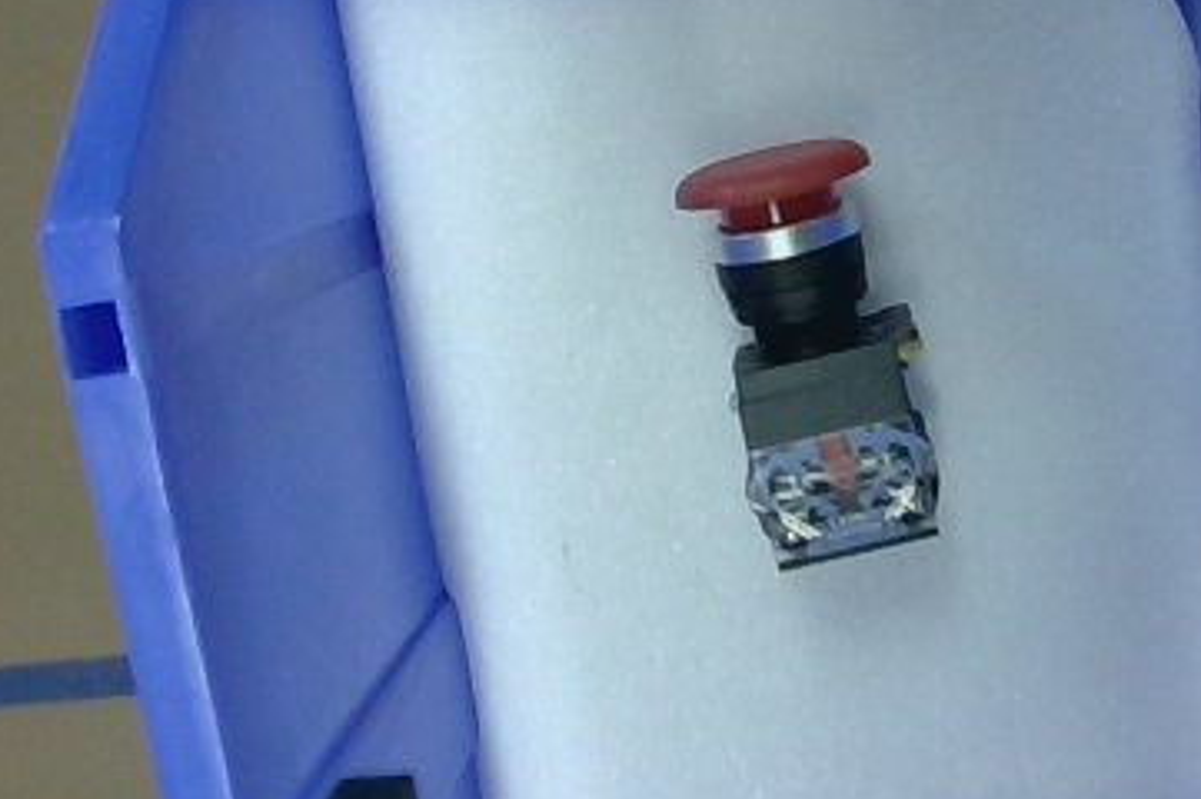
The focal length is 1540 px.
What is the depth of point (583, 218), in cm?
32.1
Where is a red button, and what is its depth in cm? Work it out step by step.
Location: (770, 188)
Edges: (680, 206), (856, 171)
Apparent size = √((856 - 680)² + (206 - 171)²) = 179 px
True size ≈ 3.4 cm
Depth = focal length × true size / apparent size = 1540 × 3.4 / 179 = 29.3 cm
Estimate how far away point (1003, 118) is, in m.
0.315
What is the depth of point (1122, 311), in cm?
31.9
